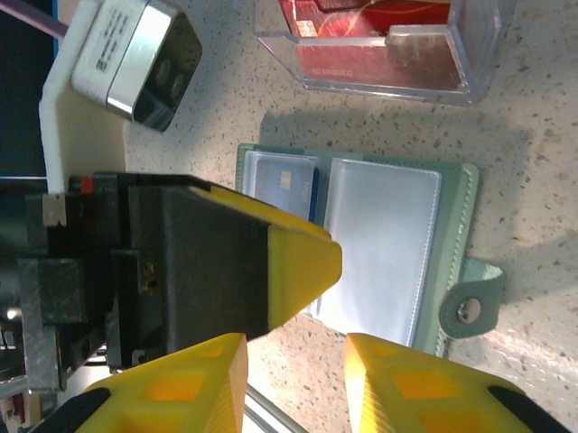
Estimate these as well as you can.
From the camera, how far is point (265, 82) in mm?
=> 239mm.
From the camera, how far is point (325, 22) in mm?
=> 165mm.
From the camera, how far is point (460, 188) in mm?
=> 155mm.
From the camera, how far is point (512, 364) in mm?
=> 149mm.
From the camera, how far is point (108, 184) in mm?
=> 117mm.
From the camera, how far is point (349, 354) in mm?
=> 85mm.
